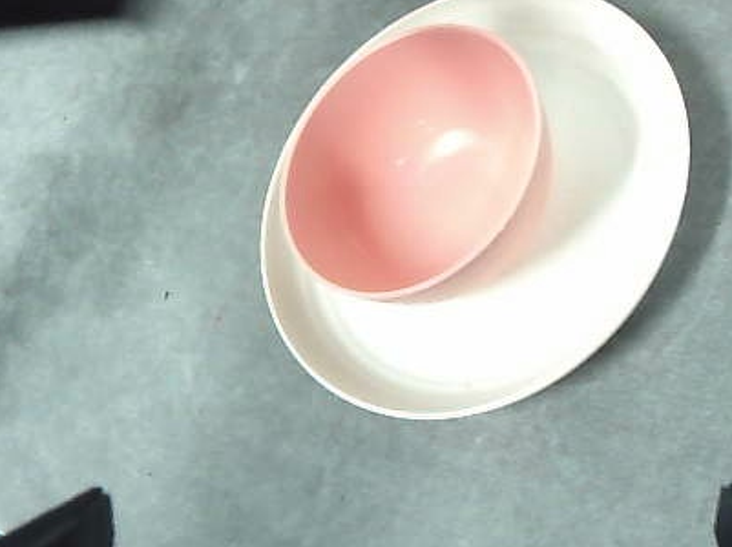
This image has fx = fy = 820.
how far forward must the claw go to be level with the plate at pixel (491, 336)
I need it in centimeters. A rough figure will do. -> About 21 centimetres
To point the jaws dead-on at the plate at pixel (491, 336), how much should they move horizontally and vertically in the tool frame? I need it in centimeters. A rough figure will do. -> Right 3 centimetres / down 6 centimetres
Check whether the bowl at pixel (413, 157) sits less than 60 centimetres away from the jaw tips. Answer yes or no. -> Yes
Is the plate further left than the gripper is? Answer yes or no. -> No
